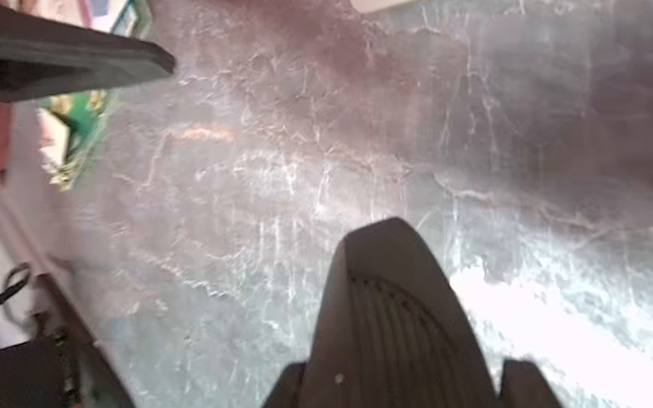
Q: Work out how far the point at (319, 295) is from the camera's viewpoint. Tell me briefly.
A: 0.275 meters or so.
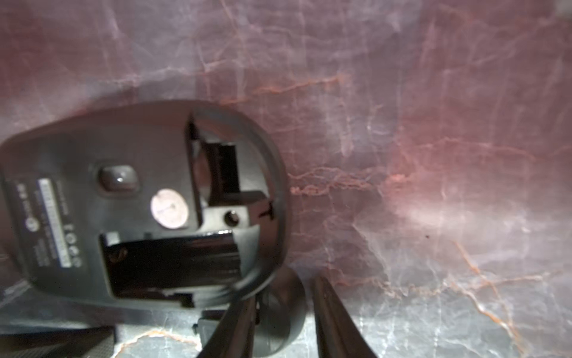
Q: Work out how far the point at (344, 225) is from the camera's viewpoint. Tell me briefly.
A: 0.088 meters or so.
